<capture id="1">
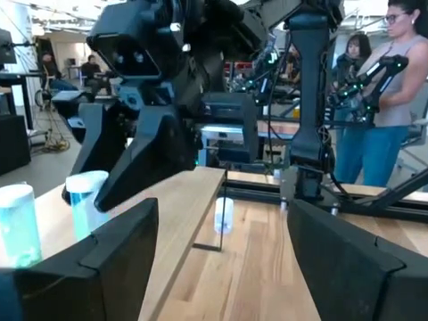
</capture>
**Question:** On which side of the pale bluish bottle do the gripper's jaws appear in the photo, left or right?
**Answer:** right

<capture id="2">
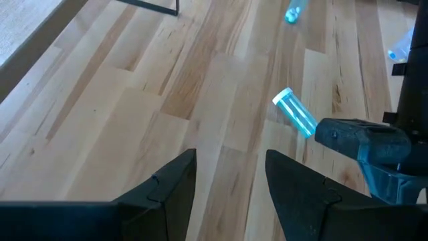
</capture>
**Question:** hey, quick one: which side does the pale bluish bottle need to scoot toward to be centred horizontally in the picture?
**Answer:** left

